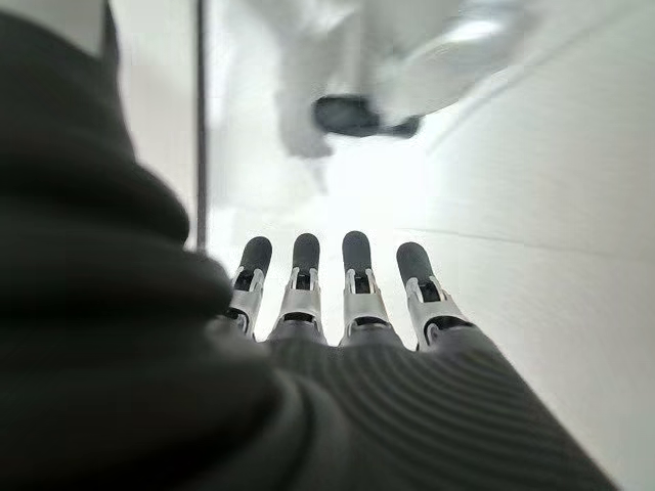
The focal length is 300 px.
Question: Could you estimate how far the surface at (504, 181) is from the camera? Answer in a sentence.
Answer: The surface at (504, 181) sits about 17.9 inches away.

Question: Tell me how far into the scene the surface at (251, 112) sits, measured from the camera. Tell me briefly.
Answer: 18.5 inches.

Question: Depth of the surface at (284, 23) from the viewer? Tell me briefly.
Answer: Approximately 17.4 inches.

